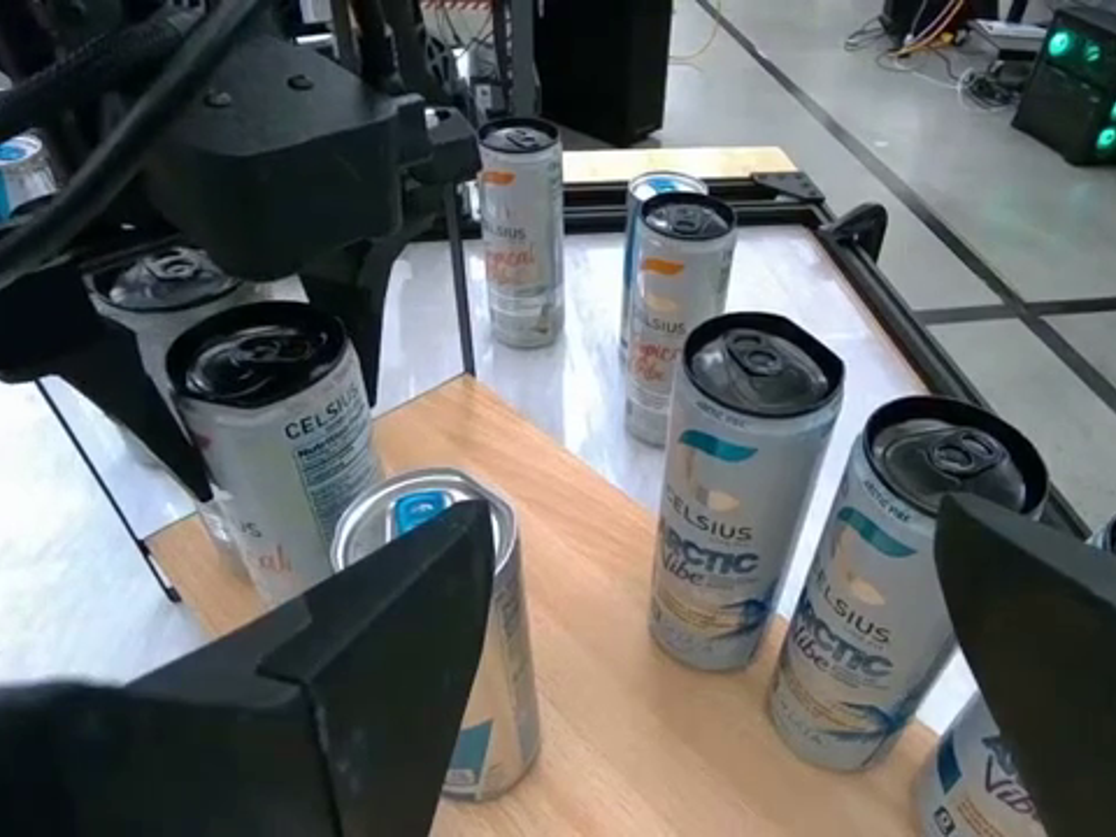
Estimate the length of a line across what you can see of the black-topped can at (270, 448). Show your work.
Real size ~ 5.1 cm
Edges: (211, 474), (366, 406)
Size in the image = sqrt((366 - 211)**2 + (474 - 406)**2) = 169 px
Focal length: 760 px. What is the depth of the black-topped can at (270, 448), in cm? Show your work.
Distance = focal length * real size / size in the image = 760 * 5.1 / 169 = 22.9 cm
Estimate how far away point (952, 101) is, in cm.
360.5
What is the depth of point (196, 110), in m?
0.159
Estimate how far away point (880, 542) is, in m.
0.217
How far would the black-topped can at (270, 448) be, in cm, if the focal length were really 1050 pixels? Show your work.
Distance = focal length * real size / size in the image = 1050 * 5.1 / 169 = 31.7 cm
